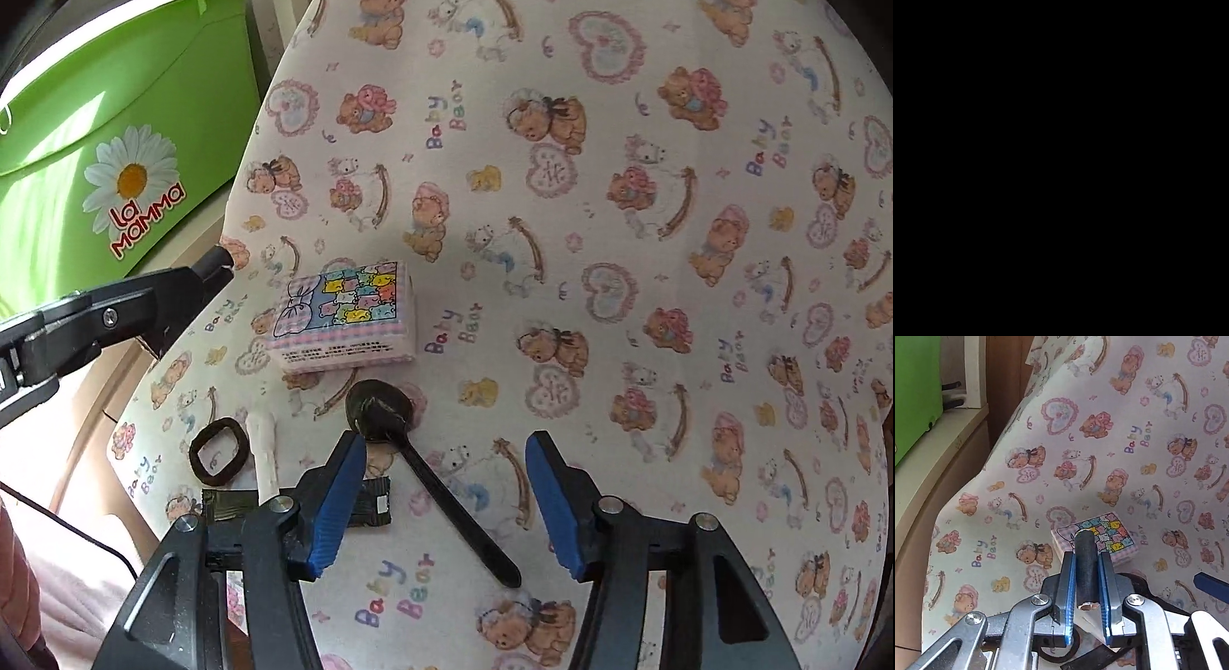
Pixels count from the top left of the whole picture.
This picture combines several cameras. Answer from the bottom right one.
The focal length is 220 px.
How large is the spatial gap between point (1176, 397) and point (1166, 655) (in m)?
0.210

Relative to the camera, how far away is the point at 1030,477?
0.741 ft

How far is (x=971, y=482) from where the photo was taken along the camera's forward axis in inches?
8.09

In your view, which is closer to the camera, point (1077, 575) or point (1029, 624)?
point (1029, 624)

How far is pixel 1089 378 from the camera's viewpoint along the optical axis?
15.4 centimetres

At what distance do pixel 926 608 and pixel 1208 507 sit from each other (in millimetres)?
368

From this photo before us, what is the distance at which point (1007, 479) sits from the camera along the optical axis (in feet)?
0.694

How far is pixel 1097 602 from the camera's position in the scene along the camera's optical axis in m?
0.100

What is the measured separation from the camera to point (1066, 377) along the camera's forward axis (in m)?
0.153

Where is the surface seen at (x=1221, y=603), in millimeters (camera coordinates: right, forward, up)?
(183, 181, -121)

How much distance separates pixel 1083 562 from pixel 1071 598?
0.036 meters

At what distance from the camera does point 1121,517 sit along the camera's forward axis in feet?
0.828

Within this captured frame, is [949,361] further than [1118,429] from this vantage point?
Yes

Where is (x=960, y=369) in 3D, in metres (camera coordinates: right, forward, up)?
(-0.193, 0.308, 0.241)

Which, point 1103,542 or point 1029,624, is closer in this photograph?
point 1029,624

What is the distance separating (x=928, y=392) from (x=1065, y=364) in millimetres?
246

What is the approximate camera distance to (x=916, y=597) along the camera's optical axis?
0.228 meters
